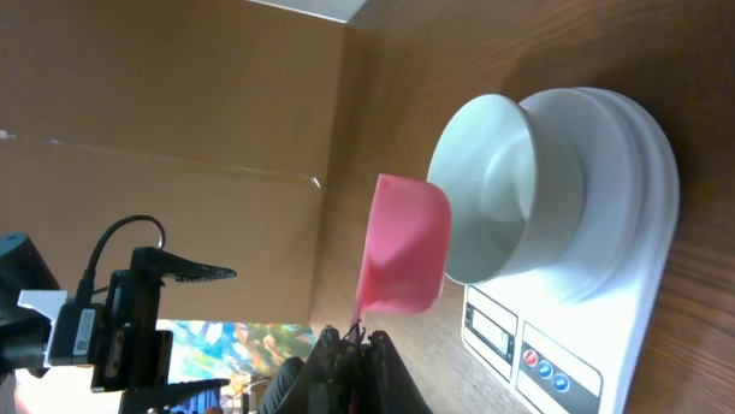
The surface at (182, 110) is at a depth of 0.93 m.
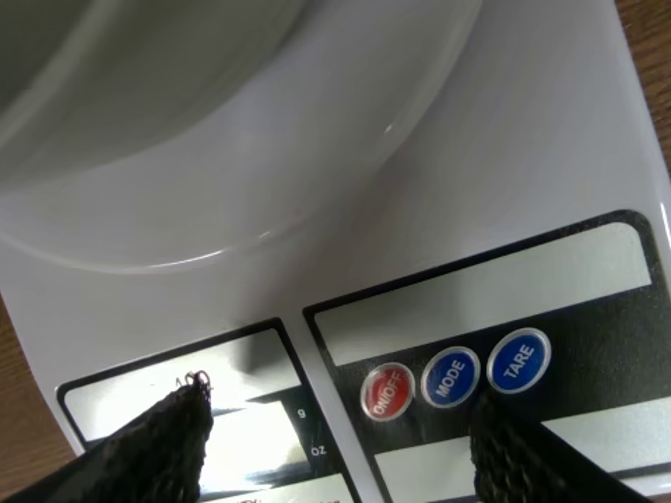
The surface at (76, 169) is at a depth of 0.09 m.
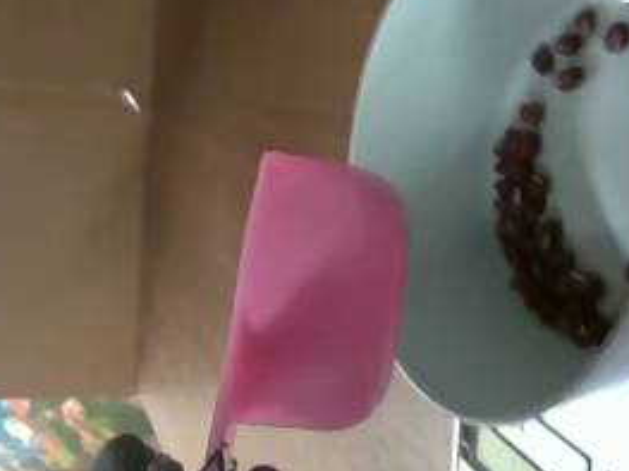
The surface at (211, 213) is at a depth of 0.69 m.
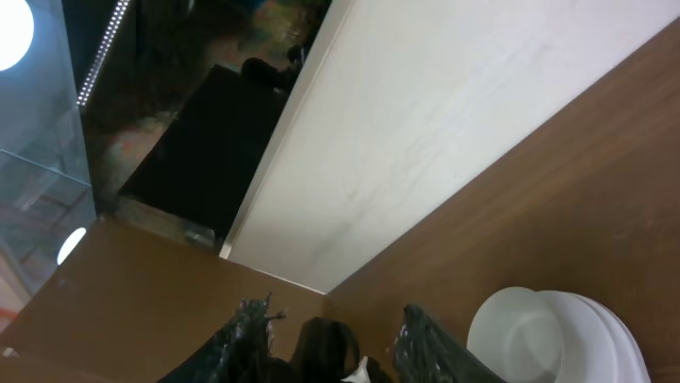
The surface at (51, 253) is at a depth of 2.67 m.
